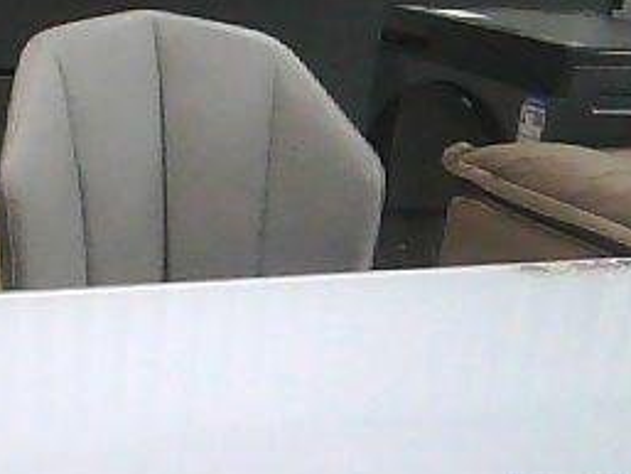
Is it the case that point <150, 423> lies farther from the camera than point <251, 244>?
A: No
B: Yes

A

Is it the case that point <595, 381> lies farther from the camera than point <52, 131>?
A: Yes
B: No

B

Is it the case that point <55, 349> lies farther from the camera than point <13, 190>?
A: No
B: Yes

A

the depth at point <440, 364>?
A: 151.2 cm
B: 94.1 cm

B

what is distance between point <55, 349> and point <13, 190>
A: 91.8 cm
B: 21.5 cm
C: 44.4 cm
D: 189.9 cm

C

